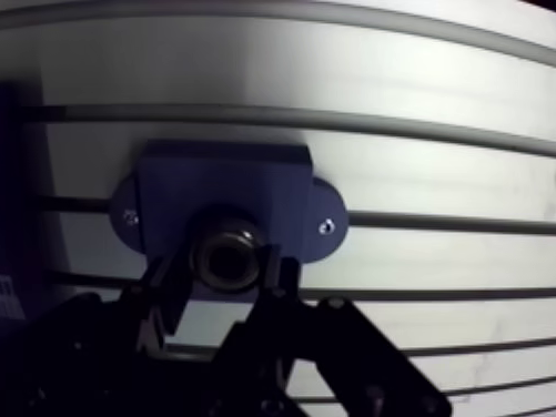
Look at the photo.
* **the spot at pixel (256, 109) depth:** 8 in.
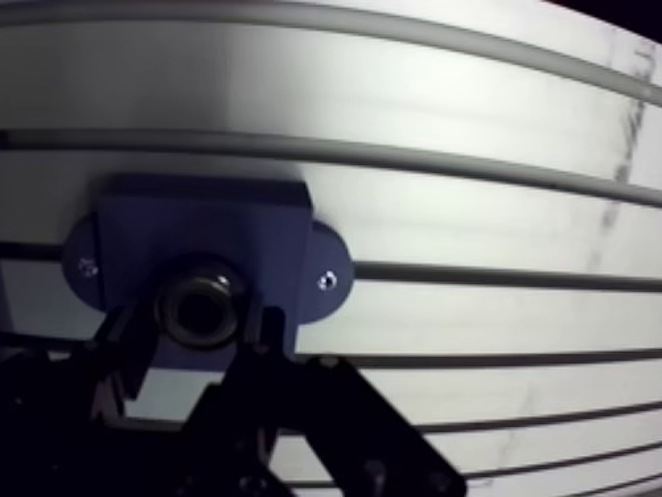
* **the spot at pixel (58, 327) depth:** 8 in.
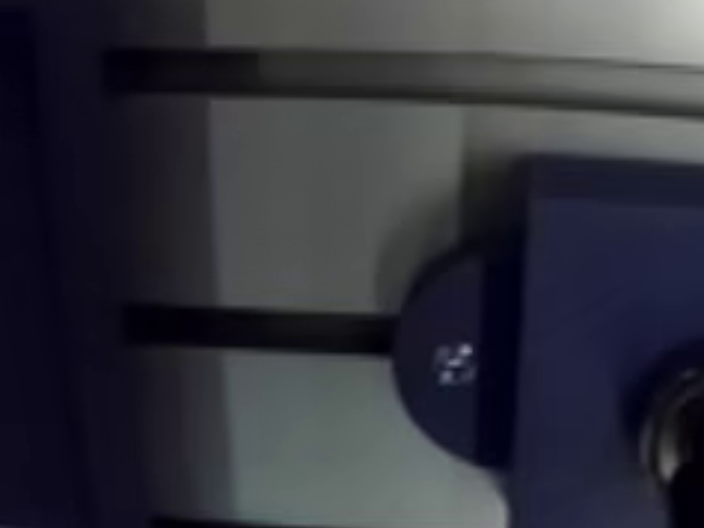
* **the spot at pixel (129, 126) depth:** 8 in.
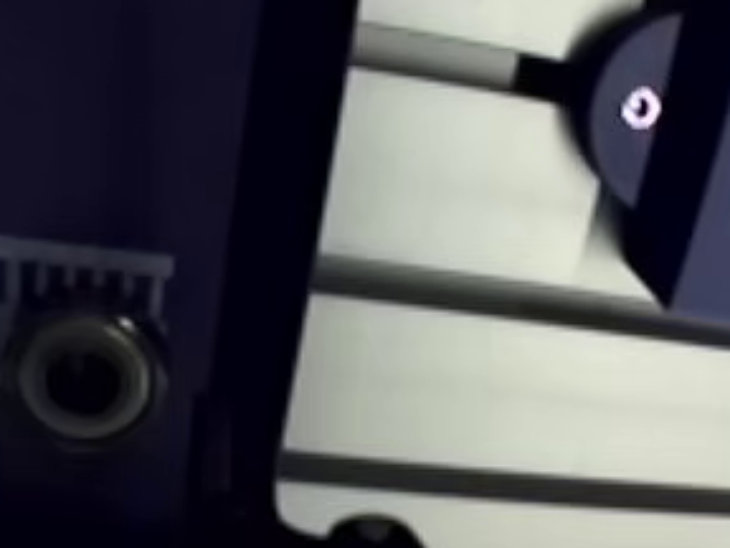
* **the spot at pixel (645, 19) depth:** 7 in.
